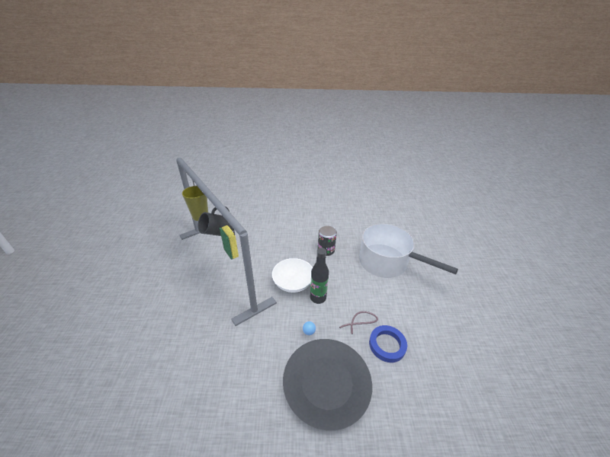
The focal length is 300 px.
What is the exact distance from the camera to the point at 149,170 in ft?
5.893

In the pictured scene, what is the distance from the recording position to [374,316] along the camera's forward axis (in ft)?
3.390

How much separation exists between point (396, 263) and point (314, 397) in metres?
0.546

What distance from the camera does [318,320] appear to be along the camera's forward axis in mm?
1022

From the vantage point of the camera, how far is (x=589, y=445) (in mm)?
755

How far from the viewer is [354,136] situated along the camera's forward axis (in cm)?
225.8

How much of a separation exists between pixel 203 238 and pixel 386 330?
0.851 metres

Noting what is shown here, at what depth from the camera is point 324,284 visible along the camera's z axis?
39.89 inches

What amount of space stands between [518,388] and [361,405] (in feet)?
1.510

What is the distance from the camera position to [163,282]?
1135 mm

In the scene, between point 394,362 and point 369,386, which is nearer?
point 369,386

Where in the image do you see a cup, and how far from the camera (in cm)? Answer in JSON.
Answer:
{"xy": [195, 202], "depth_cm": 101.1}

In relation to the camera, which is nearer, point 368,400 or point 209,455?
point 209,455

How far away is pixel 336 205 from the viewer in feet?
5.101

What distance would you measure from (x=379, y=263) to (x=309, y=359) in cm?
43.8

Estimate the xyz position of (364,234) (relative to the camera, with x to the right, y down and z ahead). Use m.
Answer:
(0.240, 0.026, 1.222)

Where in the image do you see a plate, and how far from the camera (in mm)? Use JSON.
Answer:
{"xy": [327, 385], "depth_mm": 854}

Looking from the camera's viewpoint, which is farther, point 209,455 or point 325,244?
point 325,244

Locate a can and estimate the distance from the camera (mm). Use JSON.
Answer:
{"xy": [327, 239], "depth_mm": 1200}

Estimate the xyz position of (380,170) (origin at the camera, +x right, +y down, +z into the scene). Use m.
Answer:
(0.461, -0.353, 1.850)
